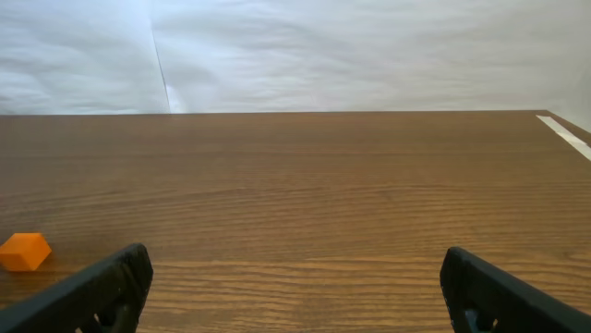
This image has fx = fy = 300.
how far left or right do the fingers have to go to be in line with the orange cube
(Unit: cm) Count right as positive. -26.4
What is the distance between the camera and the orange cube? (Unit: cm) 29.3
